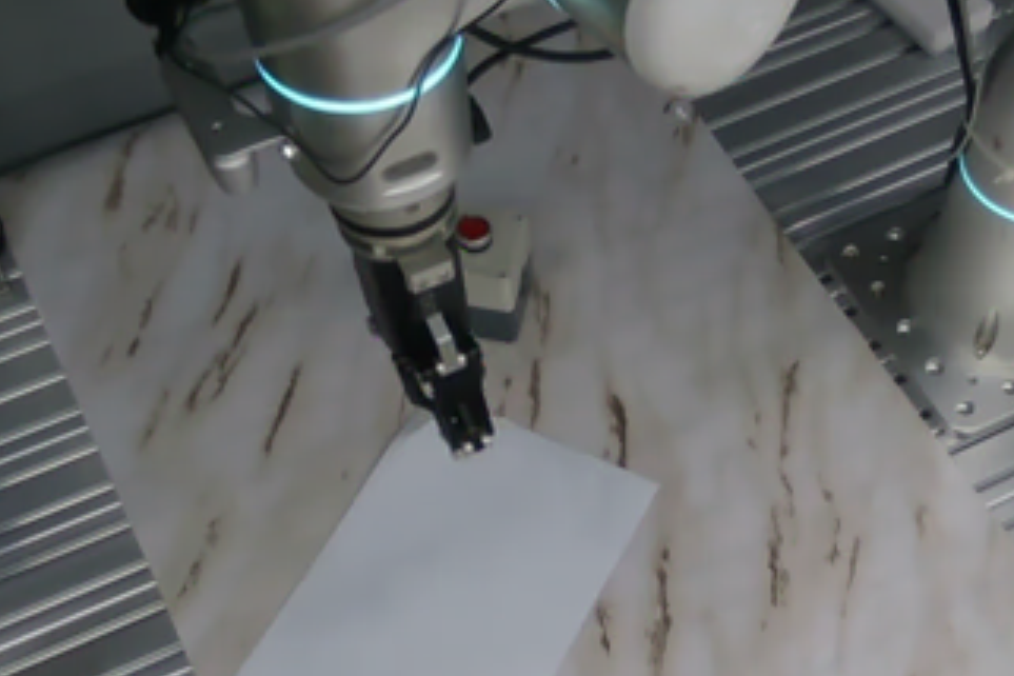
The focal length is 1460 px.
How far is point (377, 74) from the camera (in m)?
0.671
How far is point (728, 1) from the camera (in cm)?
62.5
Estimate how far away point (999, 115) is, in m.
1.029
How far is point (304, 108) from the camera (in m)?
0.700
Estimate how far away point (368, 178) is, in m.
0.729
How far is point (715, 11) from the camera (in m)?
0.624
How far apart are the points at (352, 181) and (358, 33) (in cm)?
9.6
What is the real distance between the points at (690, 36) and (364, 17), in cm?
14.5
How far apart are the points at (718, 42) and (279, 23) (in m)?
0.196
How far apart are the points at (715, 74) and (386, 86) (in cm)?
15.4
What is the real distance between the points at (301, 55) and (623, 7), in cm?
15.1
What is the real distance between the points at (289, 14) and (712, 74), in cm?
18.9
